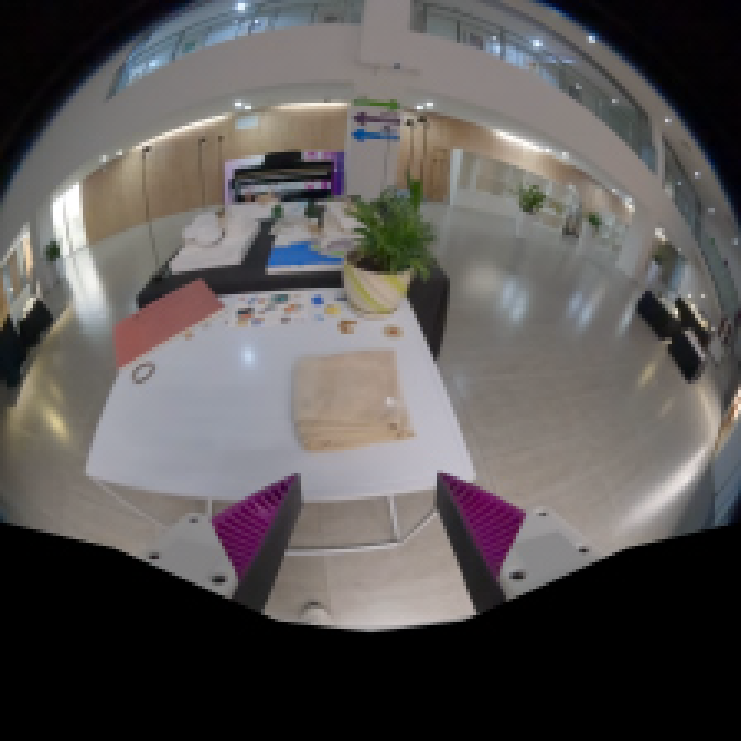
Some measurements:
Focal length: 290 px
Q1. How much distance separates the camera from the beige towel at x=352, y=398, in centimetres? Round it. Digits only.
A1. 53

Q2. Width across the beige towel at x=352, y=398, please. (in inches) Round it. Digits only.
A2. 8

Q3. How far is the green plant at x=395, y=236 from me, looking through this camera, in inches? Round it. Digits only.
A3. 24

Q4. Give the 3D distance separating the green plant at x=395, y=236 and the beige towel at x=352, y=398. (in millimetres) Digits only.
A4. 375

